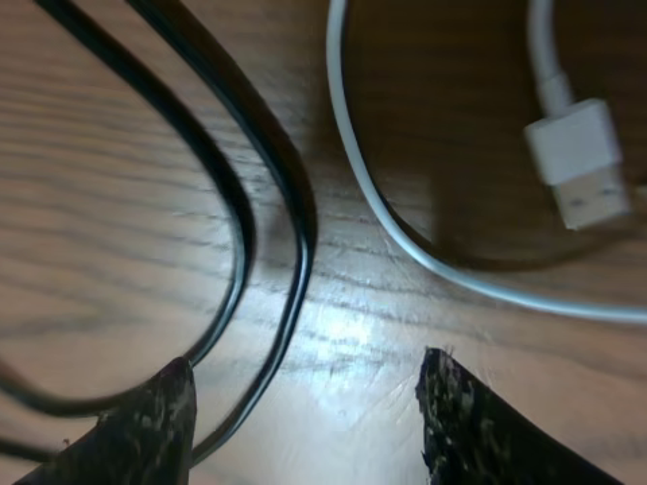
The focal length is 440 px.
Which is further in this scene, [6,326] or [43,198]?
[6,326]

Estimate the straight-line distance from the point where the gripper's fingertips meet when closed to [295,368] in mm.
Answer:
37

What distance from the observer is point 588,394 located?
0.12 m

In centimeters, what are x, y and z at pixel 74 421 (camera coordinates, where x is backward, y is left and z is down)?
(-15.6, 9.2, 6.6)

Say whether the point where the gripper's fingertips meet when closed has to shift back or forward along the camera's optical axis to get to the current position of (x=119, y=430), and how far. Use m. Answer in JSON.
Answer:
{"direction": "back", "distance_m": 0.031}

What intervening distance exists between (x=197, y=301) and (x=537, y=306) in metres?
0.09

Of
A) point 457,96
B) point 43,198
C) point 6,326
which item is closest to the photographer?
point 457,96

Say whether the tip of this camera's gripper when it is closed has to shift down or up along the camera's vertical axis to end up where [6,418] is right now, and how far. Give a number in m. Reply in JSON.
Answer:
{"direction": "down", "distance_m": 0.034}

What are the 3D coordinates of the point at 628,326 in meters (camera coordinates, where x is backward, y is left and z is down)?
(-0.112, -0.075, 0.021)

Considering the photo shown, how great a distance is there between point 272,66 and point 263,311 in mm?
66

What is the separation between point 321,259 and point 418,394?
50 mm

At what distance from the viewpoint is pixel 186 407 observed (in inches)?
3.66

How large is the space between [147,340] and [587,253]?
0.410 feet

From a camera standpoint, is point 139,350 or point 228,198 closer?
point 228,198

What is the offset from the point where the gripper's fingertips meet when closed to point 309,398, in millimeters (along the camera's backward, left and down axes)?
(-40, -1, 14)

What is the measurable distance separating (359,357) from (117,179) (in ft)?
0.28

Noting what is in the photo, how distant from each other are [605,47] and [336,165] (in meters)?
0.06

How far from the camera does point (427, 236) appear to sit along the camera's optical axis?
4.33 inches

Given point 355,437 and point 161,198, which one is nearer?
point 161,198

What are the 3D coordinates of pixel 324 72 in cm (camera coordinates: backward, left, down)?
(-9.9, 0.0, -3.9)

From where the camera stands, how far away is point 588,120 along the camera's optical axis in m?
0.09

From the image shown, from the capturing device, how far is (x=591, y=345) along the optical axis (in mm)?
115

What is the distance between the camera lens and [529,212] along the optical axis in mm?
105

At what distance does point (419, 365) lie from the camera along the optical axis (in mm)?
125

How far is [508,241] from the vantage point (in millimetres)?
108

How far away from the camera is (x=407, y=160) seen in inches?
4.09

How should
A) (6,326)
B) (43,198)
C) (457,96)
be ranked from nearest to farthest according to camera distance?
(457,96), (43,198), (6,326)
